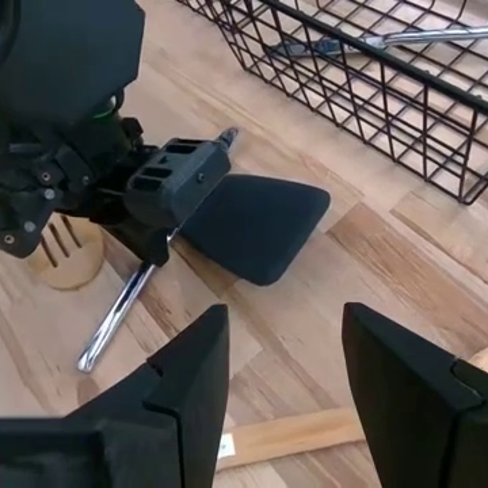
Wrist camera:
In this photo, is the gripper on the left or the right side of the light wooden slotted spatula at (67, 259)?
=> right
Horizontally in the photo, is the path from the light wooden slotted spatula at (67, 259) to the light wooden handle at (256, 442) to the right or to the left?
=> right
Is the light wooden slotted spatula at (67, 259) located up or down from the light wooden handle at (256, 442), as seen in the picture?
=> up
